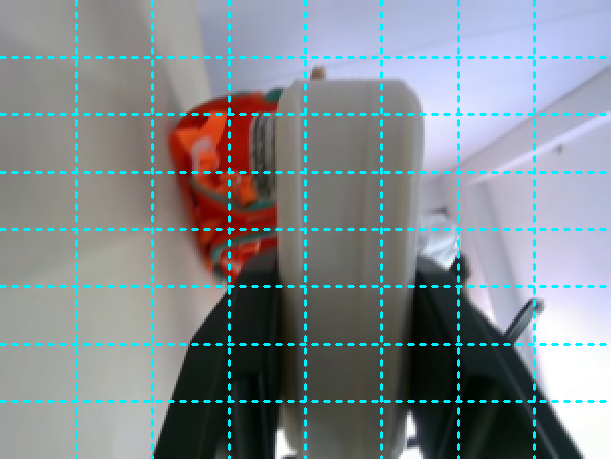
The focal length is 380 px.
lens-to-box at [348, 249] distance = 6.7cm
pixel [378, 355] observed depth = 6.9cm
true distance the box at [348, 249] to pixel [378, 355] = 2.1cm
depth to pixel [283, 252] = 7.0cm
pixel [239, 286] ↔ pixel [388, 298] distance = 2.7cm
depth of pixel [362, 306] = 6.8cm
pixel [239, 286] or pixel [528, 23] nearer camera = pixel [239, 286]
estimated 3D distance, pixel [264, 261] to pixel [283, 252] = 1.0cm
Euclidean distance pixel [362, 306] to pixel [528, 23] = 104.0cm
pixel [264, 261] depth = 7.9cm
